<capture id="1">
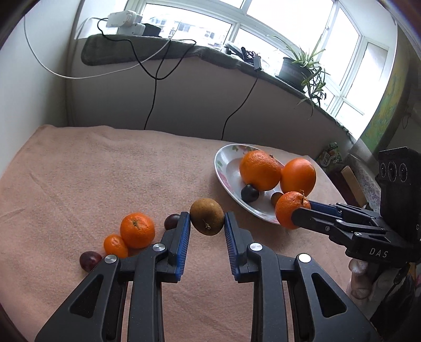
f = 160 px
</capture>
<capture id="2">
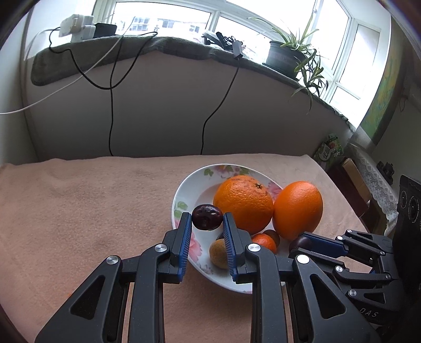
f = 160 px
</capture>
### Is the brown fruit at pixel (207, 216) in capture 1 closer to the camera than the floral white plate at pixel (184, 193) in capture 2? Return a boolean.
true

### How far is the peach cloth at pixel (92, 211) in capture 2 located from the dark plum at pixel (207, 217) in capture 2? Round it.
15 cm

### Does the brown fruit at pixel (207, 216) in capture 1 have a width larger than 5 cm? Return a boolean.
false

